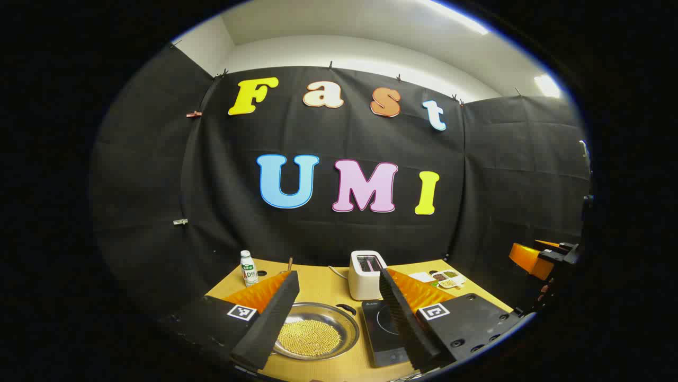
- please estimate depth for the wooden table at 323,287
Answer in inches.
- Roughly 25.2 inches
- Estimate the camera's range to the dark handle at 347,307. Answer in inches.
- Roughly 19.3 inches
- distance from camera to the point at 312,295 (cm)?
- Roughly 56.9 centimetres
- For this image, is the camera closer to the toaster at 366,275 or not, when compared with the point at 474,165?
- Yes
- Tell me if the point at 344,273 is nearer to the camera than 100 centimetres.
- Yes
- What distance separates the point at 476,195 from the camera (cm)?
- Roughly 92.3 centimetres
